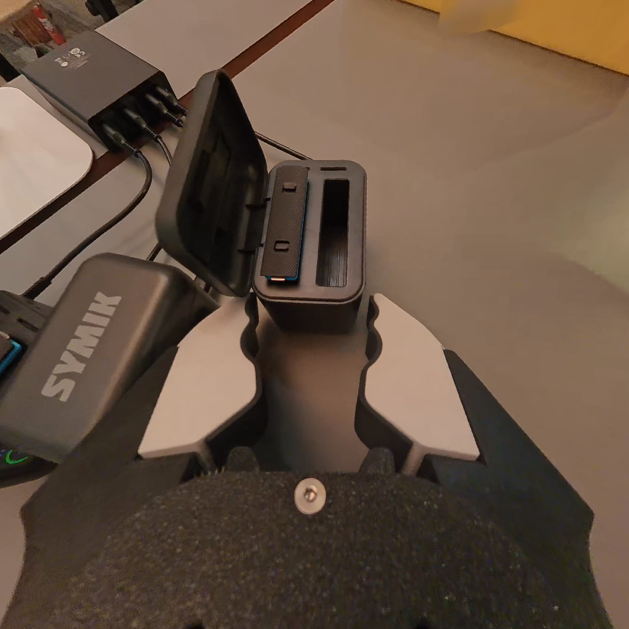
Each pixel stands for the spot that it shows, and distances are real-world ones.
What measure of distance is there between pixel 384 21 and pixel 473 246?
248mm

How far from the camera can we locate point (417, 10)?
249 mm

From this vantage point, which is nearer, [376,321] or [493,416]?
[493,416]

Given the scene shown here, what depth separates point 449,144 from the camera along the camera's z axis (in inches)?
7.56

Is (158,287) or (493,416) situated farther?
(158,287)

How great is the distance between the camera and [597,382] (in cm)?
13.4

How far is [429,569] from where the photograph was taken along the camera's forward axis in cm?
4.1

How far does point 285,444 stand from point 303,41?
0.338 metres

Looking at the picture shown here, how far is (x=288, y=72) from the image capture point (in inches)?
9.09

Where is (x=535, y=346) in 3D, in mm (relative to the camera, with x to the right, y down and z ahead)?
(119, 17, 141)

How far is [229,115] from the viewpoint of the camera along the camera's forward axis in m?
0.103

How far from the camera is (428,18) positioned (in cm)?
24.4

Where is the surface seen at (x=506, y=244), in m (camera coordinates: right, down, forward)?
(0.118, -0.043, 0.163)

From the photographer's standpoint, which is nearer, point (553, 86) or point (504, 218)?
point (504, 218)

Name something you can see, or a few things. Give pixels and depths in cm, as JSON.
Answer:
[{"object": "black power hub", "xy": [98, 88], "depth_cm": 19.5}, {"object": "open black charger", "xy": [309, 238], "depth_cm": 11.4}, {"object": "closed grey case", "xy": [98, 347], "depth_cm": 9.3}]

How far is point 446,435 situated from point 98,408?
105 millimetres

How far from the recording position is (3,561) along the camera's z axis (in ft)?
0.405

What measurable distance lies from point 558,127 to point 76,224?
35.3 cm
